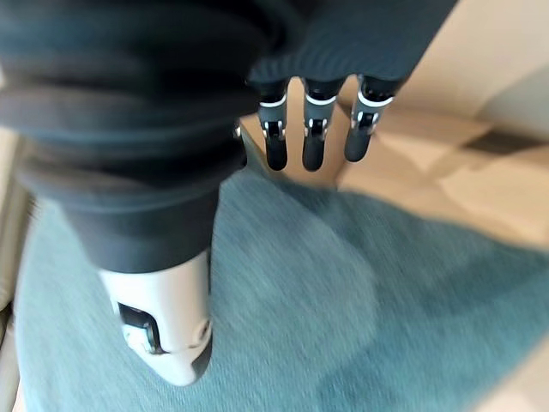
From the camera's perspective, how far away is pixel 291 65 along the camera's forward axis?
73 mm

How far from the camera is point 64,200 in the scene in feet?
0.174

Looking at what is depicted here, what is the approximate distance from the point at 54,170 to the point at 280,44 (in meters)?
0.054

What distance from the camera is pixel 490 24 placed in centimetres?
14.0

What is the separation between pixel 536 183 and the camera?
0.150 meters

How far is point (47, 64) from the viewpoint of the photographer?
0.129 ft

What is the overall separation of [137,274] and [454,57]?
0.701 ft

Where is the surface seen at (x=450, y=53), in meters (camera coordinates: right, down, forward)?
(0.117, -0.102, 0.167)

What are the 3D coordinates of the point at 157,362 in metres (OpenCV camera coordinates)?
(-0.033, 0.045, 0.085)

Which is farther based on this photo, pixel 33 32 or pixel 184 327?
pixel 184 327

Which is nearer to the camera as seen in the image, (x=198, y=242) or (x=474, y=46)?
(x=198, y=242)

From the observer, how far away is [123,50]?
0.036 m

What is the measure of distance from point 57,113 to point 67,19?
16 millimetres

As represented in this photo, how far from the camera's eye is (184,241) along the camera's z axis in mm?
64

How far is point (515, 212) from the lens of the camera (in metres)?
0.152

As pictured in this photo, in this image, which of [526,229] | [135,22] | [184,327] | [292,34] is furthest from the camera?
[526,229]

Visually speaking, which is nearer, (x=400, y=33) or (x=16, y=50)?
(x=16, y=50)

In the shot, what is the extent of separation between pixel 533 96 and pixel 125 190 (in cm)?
21.4

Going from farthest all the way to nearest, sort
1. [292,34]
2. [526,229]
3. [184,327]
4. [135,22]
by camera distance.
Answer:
1. [526,229]
2. [184,327]
3. [292,34]
4. [135,22]

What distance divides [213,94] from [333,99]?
12.4 cm

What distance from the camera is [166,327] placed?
7.7 cm

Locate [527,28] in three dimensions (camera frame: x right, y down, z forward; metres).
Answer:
(0.129, -0.093, 0.127)
